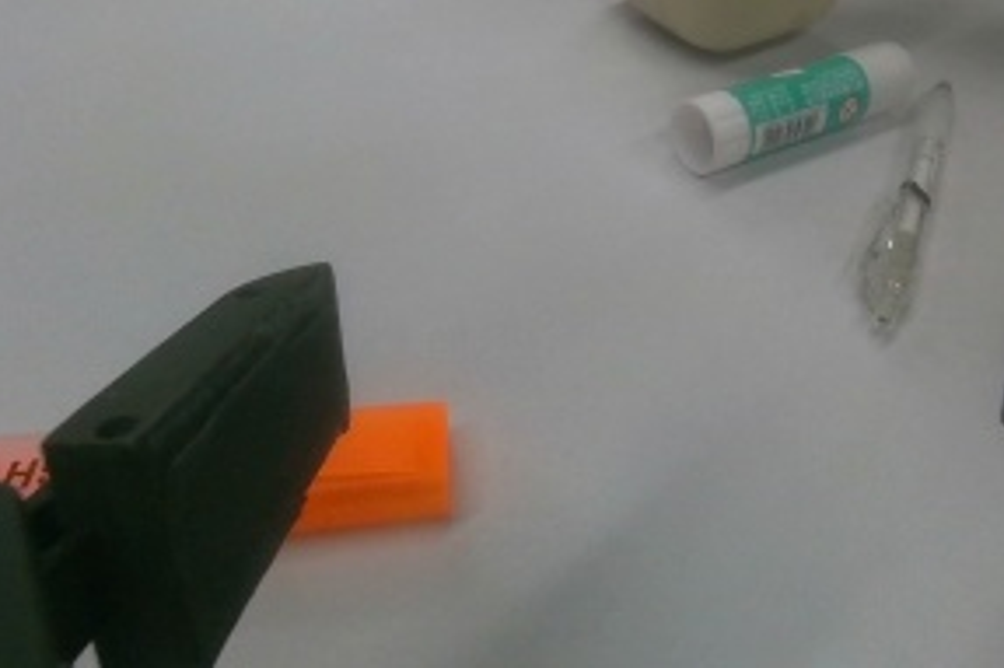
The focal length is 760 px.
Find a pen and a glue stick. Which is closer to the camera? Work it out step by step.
Pen: pixel (886, 271), depth: about 22.0 cm
Glue stick: pixel (778, 110), depth: about 25.3 cm
Compare the depths: 22.0 < 25.3
Closer to the camera: pen
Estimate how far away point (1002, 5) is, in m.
0.39
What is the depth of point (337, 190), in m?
0.24
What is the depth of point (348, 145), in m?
0.26
